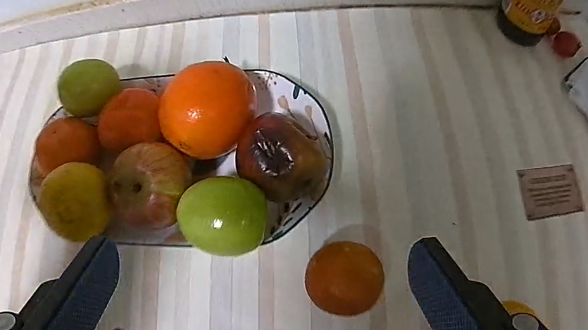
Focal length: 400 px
will need to grip the green fruit at pixel x=224, y=213, how wide is it
(Unit: inches) A rough figure will do. approx. 2 in
Between the yellow fruit at pixel x=73, y=193 and the oval patterned plate at pixel x=280, y=93, what's the distance in inches? A rough figure will do. approx. 8 in
Could you figure out which of the reddish apple at pixel x=150, y=176 and the oval patterned plate is farther away? the oval patterned plate
Tell me the distance from the camera to the yellow fruit at pixel x=73, y=193. (Unit: inches) A rough figure will do. approx. 10 in
Camera-to-green fruit at pixel x=224, y=213 range in inches? A rough figure will do. approx. 10 in
